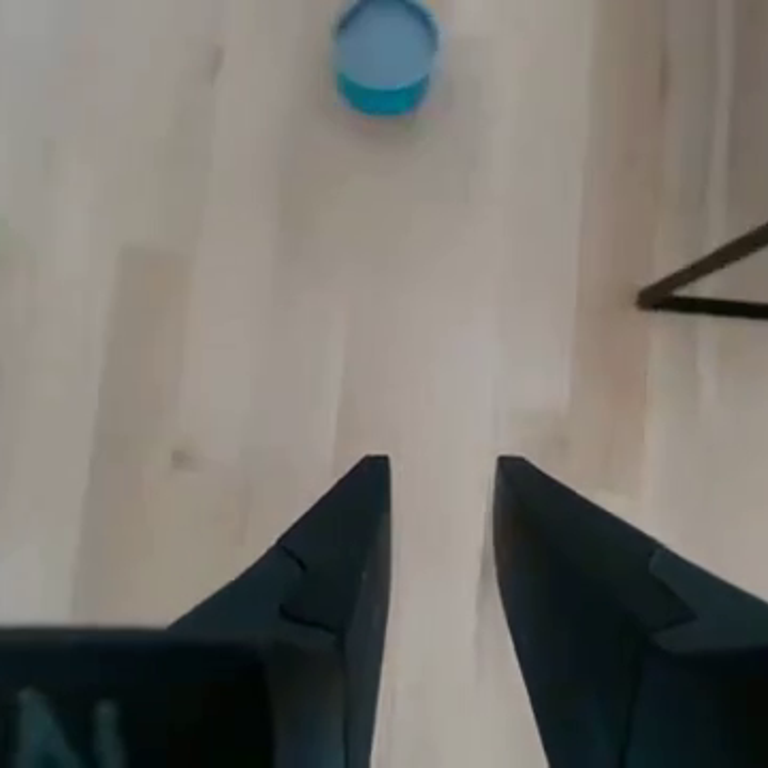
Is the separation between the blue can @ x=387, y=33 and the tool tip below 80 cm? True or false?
true
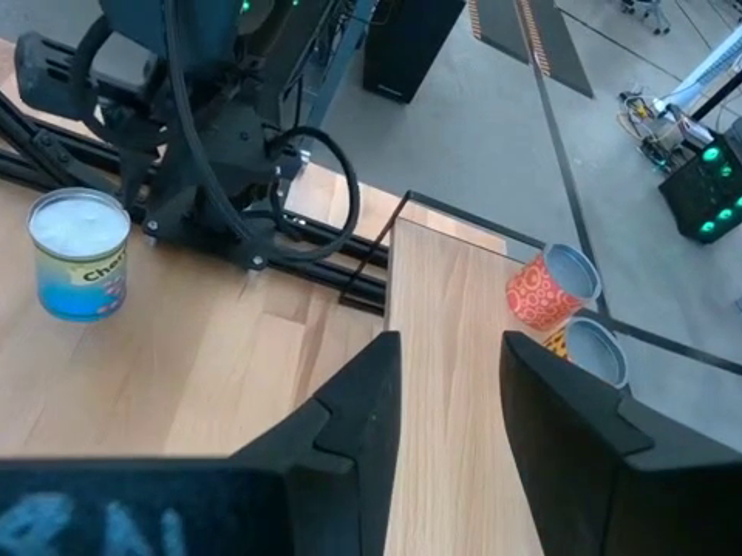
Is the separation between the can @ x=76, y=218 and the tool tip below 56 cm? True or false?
true
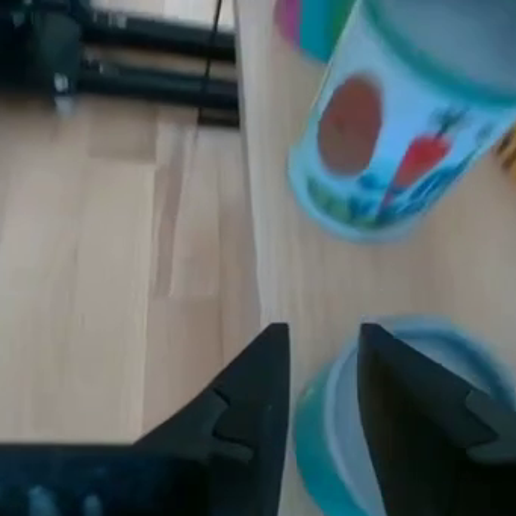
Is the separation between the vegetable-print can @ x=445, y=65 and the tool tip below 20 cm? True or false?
true
